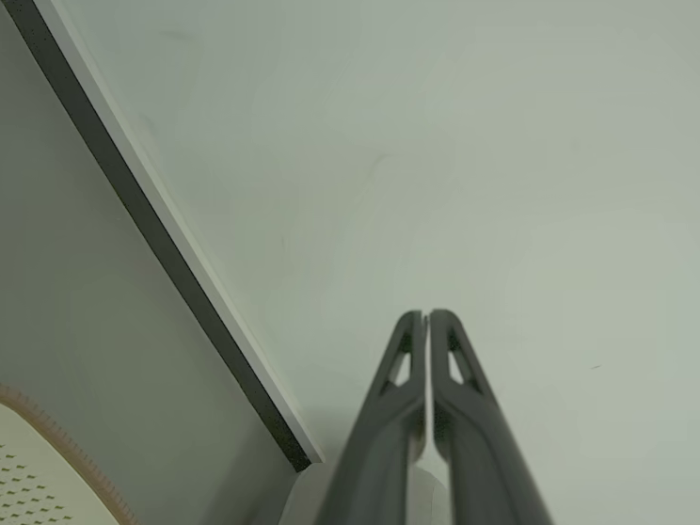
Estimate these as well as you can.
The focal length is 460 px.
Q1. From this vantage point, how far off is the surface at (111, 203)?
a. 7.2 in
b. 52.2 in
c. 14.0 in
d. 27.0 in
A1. d

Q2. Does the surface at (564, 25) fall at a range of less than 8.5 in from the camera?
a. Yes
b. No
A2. b

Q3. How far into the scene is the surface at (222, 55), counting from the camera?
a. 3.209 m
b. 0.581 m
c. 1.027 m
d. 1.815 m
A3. b

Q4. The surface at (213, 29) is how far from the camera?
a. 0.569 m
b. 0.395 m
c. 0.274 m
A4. a

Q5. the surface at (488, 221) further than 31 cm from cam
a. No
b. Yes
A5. b

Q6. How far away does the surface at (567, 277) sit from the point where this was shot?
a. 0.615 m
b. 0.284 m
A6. a

